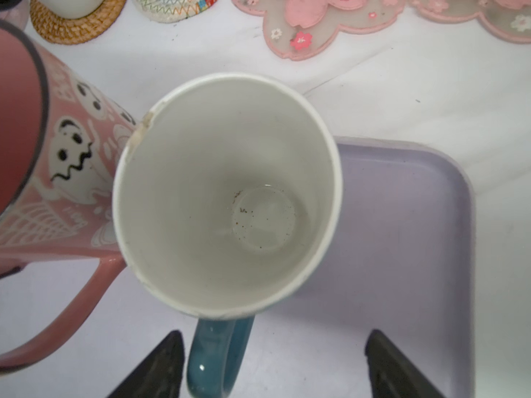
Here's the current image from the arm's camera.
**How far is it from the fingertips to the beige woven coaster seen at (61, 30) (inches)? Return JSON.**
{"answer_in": 13.0}

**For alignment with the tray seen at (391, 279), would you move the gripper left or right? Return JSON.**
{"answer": "right"}

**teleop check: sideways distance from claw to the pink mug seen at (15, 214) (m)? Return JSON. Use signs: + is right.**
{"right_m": -0.082}

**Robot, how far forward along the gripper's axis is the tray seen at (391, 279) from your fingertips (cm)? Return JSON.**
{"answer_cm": 6.6}

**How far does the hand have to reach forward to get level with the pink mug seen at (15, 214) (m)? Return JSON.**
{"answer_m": 0.008}

